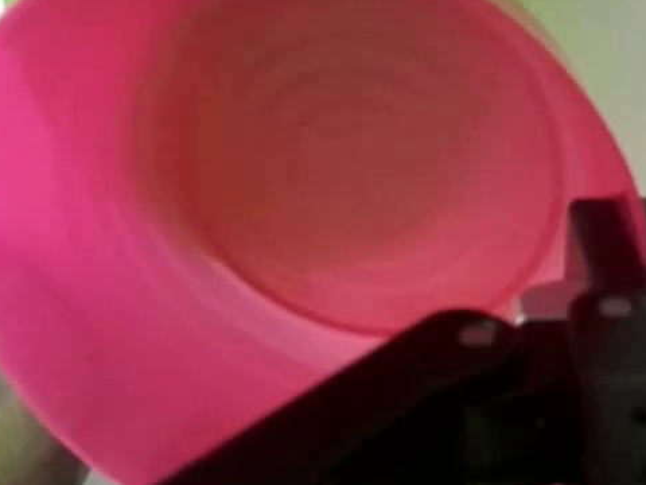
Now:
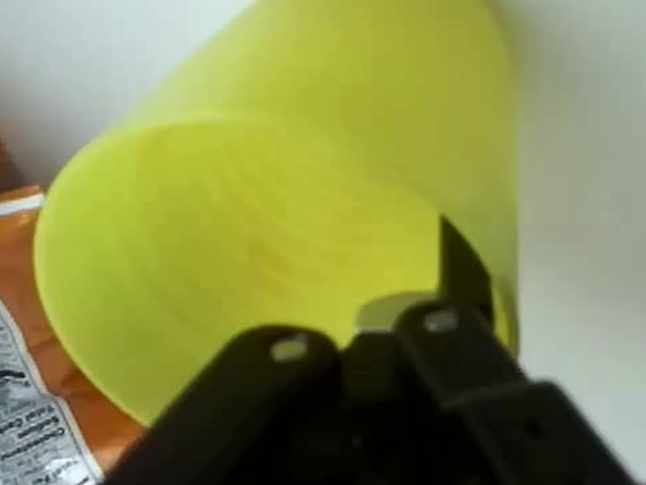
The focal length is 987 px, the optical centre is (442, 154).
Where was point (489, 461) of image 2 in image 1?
on the gripper
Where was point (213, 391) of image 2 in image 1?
on the gripper
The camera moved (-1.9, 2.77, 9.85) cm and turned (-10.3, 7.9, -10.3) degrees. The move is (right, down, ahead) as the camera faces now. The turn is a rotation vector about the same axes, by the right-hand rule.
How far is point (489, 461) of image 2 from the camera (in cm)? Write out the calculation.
In image 1: it moves with the camera, so can't triangulate
Estimated depth ≈ 9.2 cm
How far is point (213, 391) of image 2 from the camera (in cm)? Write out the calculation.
In image 1: it moves with the camera, so can't triangulate
Estimated depth ≈ 11.0 cm
